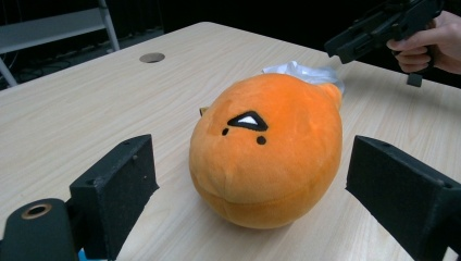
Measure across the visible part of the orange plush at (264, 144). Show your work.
True span ≈ 11.5 cm
Opposite edges: (191, 142), (342, 147)
Span in pixels = sqrt((342 - 191)^2 + (147 - 142)^2) = 151 px
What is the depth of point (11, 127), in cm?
30.4
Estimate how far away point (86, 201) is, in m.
0.061
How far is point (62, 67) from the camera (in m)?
1.854
